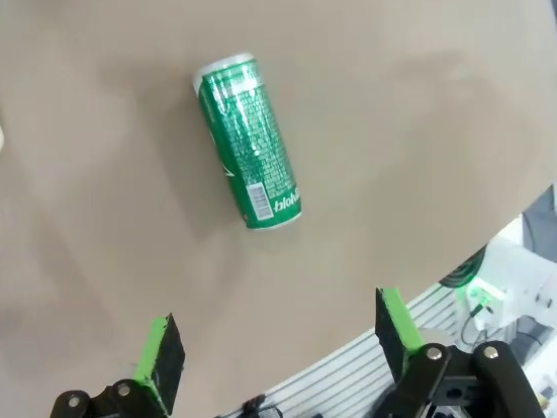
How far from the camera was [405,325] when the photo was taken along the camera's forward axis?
0.111 m

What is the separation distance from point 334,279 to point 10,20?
40.2 centimetres

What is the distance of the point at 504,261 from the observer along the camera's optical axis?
0.621m

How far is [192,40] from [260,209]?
152 mm

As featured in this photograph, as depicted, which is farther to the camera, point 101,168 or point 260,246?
point 260,246

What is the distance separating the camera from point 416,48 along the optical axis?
14.18 inches

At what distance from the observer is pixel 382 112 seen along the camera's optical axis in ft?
1.186

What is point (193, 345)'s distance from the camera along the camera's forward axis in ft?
1.131

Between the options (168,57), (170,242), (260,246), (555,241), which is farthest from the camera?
(555,241)

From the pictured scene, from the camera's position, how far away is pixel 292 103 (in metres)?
0.325

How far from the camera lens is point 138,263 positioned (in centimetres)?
30.7

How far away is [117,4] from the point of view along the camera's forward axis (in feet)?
0.819

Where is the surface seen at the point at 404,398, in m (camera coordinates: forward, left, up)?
(0.079, -0.032, -0.047)

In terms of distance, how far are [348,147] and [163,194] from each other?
0.182 metres

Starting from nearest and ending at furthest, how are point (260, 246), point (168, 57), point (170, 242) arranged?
point (168, 57) → point (170, 242) → point (260, 246)

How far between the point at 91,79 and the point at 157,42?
6.2 cm

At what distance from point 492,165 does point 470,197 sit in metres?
0.061

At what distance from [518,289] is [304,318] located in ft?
1.522

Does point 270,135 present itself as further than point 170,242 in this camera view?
No

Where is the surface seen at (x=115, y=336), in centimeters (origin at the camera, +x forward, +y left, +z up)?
(31.2, 15.4, -12.3)

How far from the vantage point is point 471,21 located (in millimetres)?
381

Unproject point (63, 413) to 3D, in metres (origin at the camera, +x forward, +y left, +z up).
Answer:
(0.085, 0.064, -0.062)
